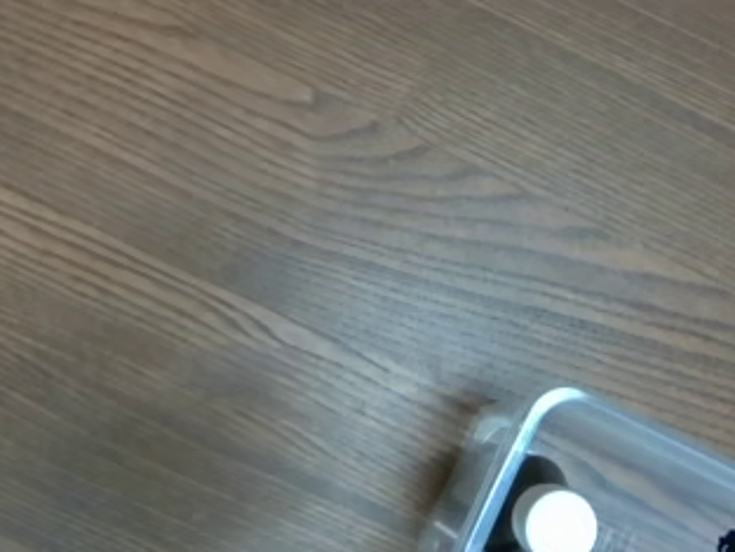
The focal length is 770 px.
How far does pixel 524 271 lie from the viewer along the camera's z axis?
433 mm

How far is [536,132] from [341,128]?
4.46 inches

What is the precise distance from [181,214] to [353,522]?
188 millimetres

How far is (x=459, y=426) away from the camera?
417 mm

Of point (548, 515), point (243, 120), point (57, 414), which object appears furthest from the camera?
point (243, 120)

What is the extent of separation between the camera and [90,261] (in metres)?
0.398

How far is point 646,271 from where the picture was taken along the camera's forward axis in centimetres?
44.5

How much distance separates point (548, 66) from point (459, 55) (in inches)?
2.11

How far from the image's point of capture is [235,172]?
41.5cm

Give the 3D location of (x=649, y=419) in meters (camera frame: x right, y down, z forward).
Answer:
(0.159, 0.081, 0.435)

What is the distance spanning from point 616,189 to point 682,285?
68 millimetres

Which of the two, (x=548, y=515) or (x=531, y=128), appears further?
(x=531, y=128)

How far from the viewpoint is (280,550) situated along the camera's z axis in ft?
1.298

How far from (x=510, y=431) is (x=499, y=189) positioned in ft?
0.444

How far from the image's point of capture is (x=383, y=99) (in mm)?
433

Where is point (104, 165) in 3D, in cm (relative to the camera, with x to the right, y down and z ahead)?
(-14.1, -5.9, 40.5)

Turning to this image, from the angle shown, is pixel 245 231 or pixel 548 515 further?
pixel 245 231

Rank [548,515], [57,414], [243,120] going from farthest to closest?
[243,120] → [57,414] → [548,515]

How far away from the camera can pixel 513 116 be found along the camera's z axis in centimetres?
44.3

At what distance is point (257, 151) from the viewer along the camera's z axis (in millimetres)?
418

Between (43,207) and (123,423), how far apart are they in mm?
121

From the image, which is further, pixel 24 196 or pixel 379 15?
pixel 379 15

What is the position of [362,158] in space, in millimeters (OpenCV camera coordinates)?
(-3, -65, 427)
